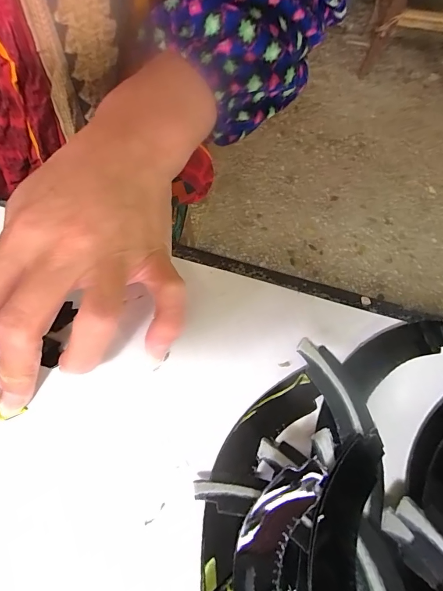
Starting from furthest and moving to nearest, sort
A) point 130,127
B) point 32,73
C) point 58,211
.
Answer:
point 32,73 → point 130,127 → point 58,211

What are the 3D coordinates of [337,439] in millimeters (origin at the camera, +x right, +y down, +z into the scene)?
(52, 64, 157)

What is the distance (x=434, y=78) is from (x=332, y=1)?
141.5 cm

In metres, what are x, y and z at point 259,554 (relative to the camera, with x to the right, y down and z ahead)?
(0.015, 0.102, 0.138)

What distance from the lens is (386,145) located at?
1.190 m

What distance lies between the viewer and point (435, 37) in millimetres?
1417

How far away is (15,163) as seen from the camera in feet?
0.886

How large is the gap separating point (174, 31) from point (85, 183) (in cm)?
10.9

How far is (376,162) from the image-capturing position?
1.149 metres

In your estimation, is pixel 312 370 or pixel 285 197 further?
pixel 285 197

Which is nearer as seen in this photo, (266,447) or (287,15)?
(266,447)

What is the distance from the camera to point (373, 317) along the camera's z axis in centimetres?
18.0

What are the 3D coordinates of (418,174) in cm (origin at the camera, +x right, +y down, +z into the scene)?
(63.7, -39.0, 113.5)

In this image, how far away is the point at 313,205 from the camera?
3.569 ft

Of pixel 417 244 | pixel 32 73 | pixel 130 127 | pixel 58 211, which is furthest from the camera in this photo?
pixel 417 244

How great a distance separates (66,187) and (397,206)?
1142mm

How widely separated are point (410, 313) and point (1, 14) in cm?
26.3

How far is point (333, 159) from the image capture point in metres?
1.138

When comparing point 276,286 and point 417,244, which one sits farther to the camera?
point 417,244

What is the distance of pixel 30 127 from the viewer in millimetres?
243

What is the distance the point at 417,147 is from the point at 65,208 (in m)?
1.327

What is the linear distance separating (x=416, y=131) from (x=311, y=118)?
0.364 meters

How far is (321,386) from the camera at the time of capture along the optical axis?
162 millimetres
